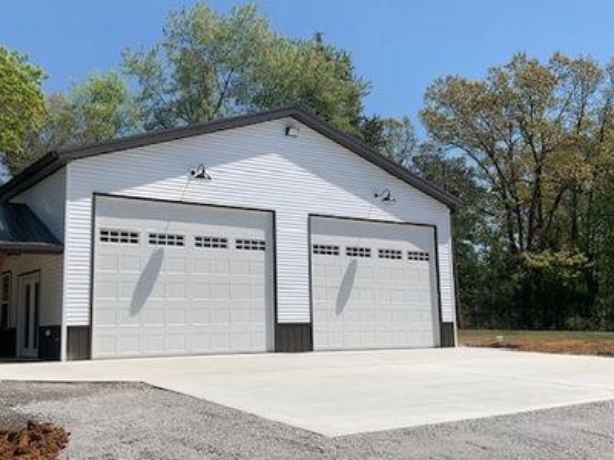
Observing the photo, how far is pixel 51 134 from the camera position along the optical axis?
3382 centimetres

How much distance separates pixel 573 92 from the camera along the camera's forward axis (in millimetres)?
38028

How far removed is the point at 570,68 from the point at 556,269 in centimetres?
1001

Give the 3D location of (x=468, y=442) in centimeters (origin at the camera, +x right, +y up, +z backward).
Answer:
(134, -177, -623)

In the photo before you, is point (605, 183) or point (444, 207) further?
point (605, 183)

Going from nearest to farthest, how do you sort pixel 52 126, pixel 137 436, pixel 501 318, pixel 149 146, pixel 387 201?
pixel 137 436 → pixel 149 146 → pixel 387 201 → pixel 52 126 → pixel 501 318

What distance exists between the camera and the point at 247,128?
1697 centimetres

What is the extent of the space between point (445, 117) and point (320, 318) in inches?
946

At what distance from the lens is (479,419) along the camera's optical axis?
7.20 metres

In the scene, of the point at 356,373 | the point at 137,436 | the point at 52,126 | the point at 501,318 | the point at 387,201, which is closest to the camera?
the point at 137,436

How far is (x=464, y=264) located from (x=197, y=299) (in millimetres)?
30369

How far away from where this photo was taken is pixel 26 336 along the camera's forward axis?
15809 mm

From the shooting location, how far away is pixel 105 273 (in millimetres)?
14480

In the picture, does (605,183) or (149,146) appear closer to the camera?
(149,146)

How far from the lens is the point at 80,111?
34524 millimetres

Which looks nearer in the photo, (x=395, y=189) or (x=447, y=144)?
(x=395, y=189)

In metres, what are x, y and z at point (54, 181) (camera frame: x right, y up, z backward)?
(-5.15, 0.99, -14.95)

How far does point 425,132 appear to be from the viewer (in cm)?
4112

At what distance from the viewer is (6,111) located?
81.4ft

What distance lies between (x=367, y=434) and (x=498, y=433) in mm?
1215

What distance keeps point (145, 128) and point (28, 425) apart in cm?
3303

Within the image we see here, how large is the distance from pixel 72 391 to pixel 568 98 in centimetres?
3416

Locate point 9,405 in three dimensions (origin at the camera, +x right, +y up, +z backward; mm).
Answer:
(-3351, -1983, -8243)
